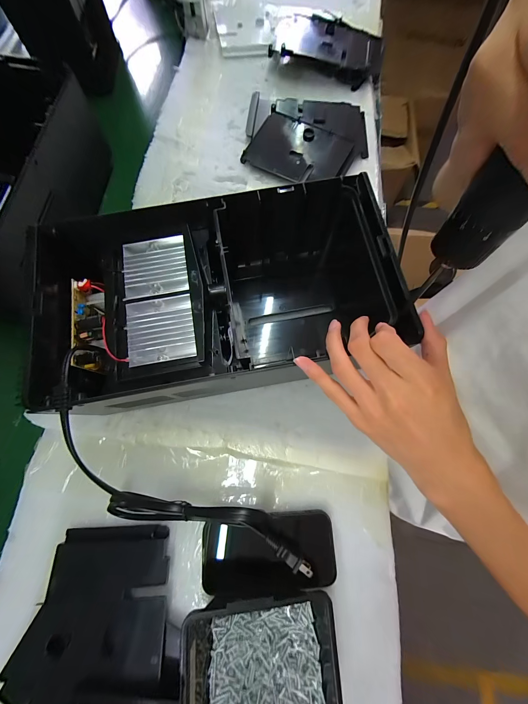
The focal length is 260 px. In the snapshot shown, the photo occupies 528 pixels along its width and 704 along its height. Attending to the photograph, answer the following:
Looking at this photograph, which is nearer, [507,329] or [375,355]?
[375,355]

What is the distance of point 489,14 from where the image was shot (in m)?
0.14

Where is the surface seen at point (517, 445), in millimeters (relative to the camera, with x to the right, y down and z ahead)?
(266, 98, 268)

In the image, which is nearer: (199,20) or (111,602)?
(111,602)

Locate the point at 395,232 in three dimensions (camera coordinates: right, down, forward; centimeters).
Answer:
(50.4, -45.8, 97.9)

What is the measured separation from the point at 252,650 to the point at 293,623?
50 millimetres

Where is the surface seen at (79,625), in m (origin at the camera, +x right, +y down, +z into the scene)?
(-0.192, 0.285, 0.265)

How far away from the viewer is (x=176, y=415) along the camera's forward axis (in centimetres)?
33.7

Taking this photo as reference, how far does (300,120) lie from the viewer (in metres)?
0.49

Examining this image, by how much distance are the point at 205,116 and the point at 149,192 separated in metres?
0.24

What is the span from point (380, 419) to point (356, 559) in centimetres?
21.9

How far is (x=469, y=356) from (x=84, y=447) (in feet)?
1.60

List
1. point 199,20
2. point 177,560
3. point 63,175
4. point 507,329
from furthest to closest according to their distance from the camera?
1. point 199,20
2. point 63,175
3. point 177,560
4. point 507,329

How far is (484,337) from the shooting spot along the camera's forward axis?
0.28 metres

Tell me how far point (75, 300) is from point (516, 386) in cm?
47.7

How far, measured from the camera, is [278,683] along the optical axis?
250mm

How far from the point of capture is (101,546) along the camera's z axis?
29.4 centimetres

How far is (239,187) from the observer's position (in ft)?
1.50

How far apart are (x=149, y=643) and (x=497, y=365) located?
1.521 ft

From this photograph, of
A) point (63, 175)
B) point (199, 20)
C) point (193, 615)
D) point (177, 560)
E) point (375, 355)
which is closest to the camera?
point (375, 355)

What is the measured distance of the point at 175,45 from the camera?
2.387 feet

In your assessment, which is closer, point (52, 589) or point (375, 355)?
point (375, 355)

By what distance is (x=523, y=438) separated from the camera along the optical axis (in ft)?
0.86
